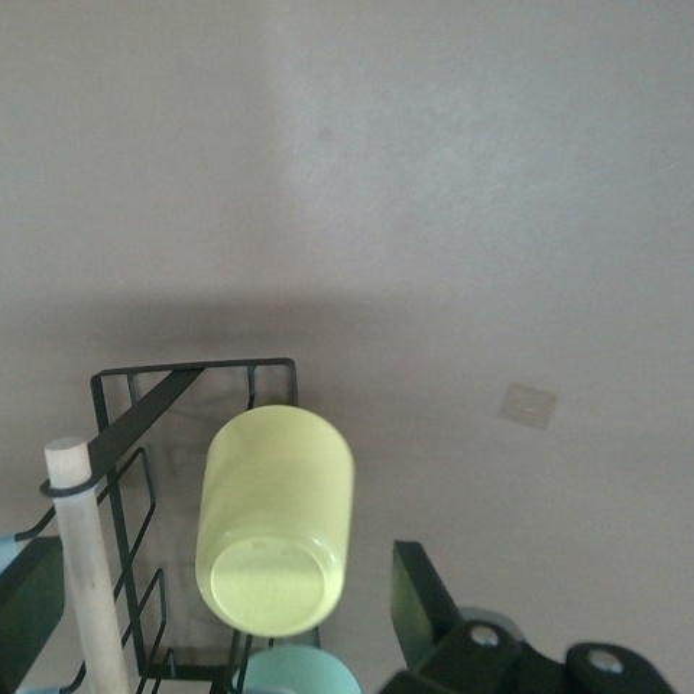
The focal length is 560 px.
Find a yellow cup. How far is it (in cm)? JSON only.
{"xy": [276, 490], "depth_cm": 20.1}
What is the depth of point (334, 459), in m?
0.235
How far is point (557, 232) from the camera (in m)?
0.315
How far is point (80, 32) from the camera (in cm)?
32.4
